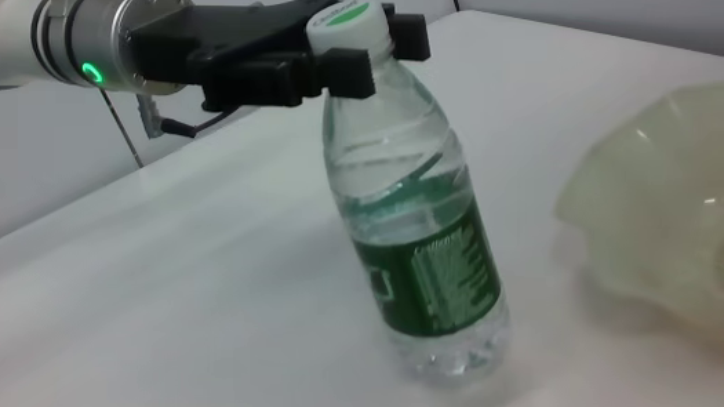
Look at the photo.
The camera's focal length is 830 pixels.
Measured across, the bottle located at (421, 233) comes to 2.4 in.
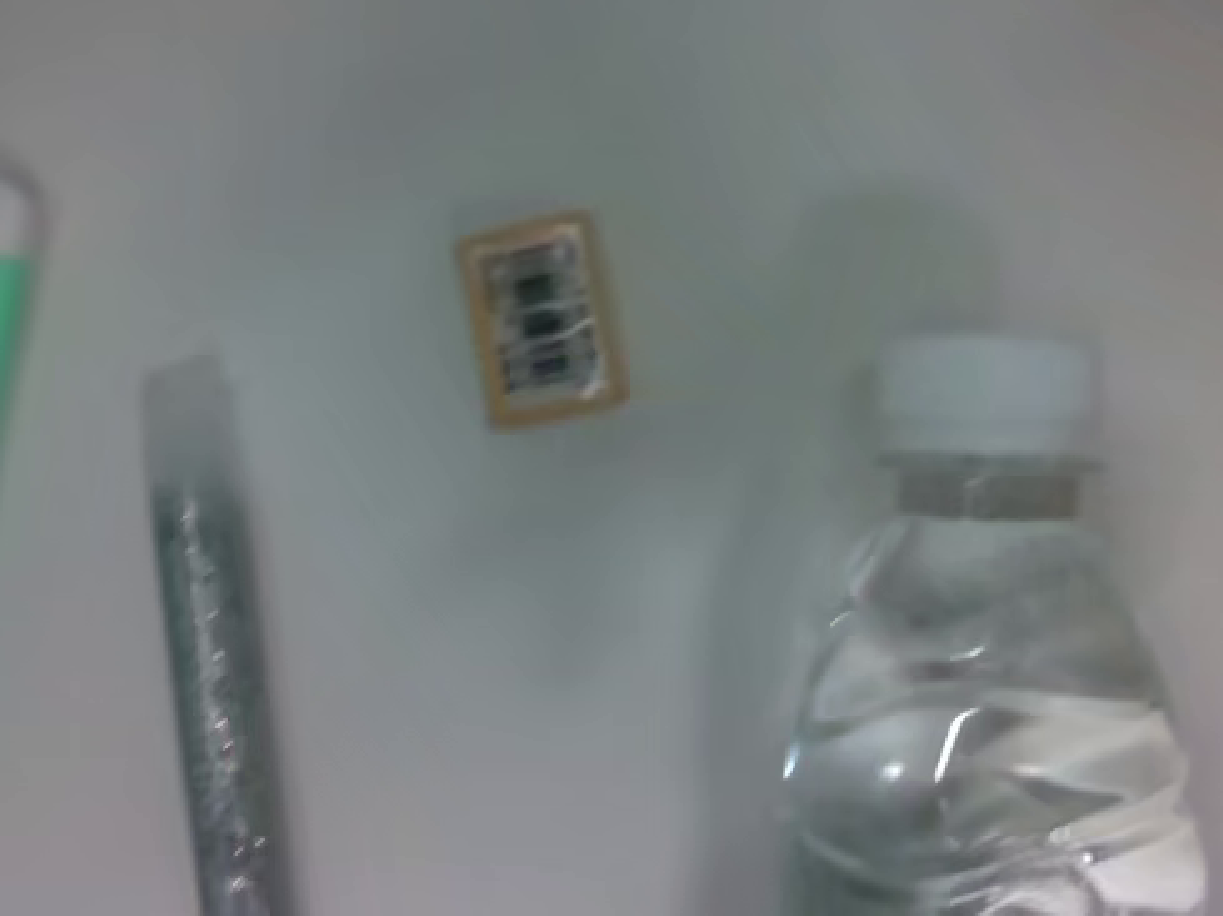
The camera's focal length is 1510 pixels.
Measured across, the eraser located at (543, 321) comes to 0.9 in.
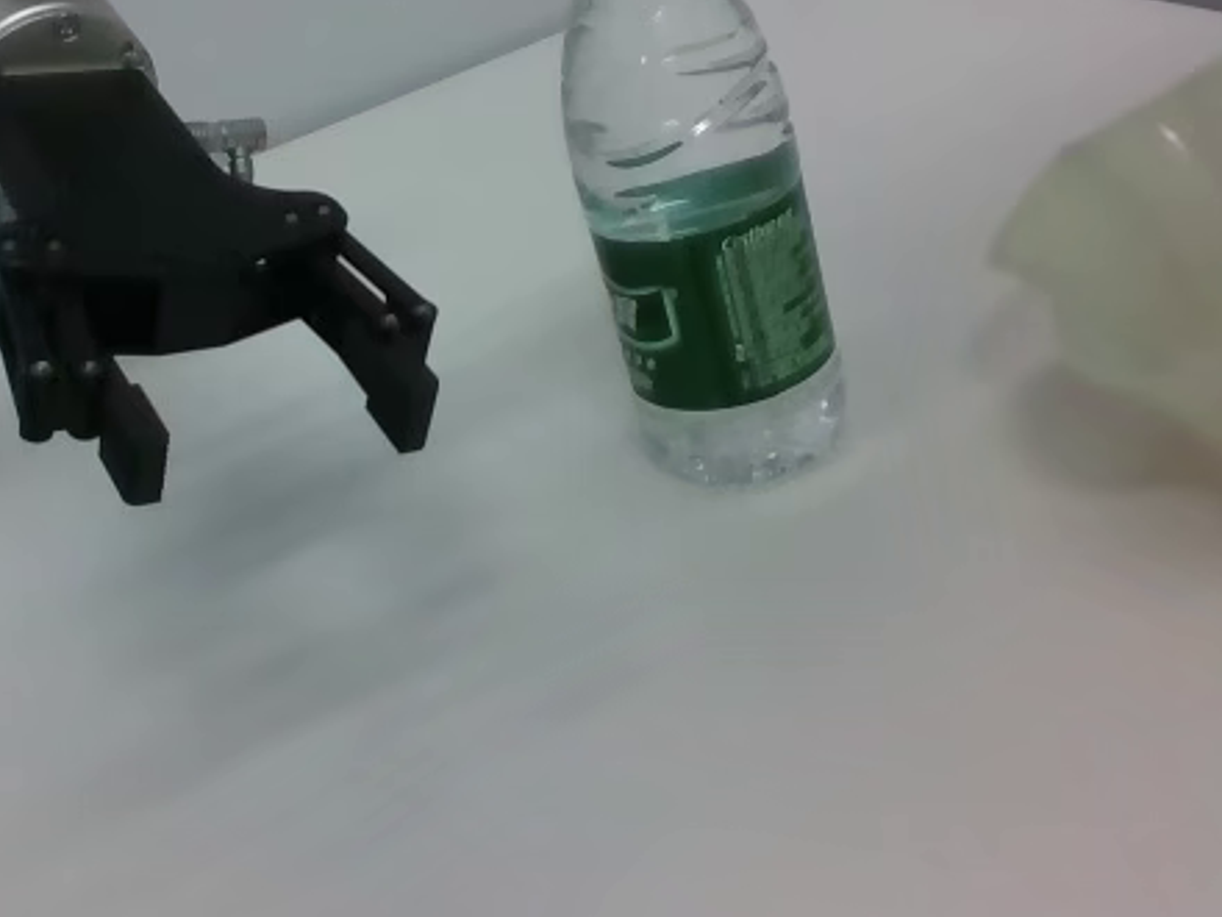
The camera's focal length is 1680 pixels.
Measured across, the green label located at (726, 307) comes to 2.2 in.
